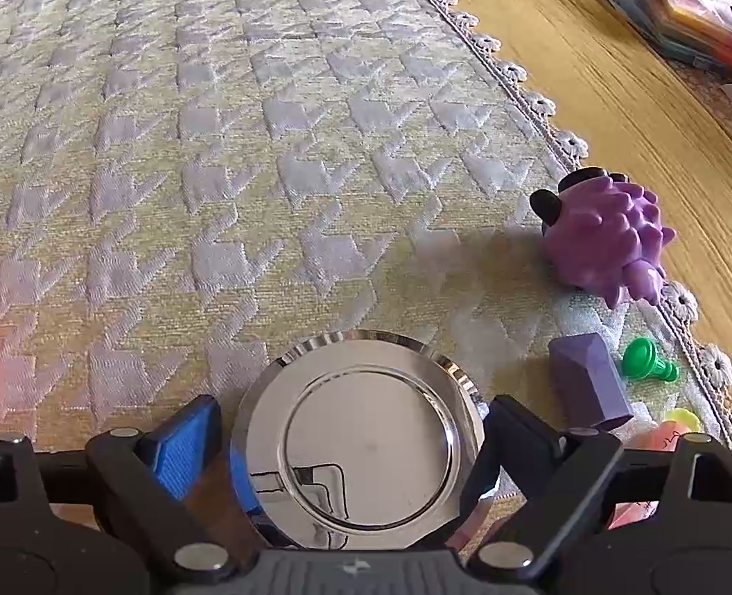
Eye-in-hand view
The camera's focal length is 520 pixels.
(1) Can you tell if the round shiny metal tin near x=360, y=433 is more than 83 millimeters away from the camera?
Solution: yes
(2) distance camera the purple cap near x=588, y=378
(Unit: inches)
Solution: 6.5 inches
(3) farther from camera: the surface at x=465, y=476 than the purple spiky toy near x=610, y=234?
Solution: no
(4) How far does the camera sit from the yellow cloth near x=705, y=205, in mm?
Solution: 253 millimeters
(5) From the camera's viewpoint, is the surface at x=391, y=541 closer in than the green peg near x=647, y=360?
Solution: yes
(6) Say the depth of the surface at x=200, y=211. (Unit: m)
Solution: 0.209 meters
